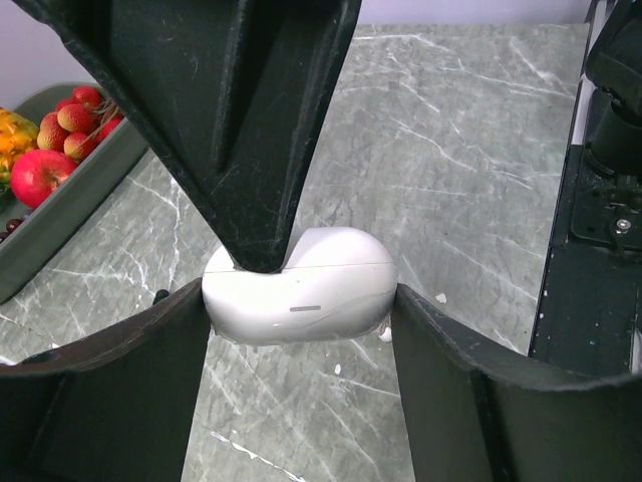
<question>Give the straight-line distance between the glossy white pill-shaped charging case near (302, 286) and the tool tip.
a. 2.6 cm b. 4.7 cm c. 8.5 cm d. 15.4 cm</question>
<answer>a</answer>
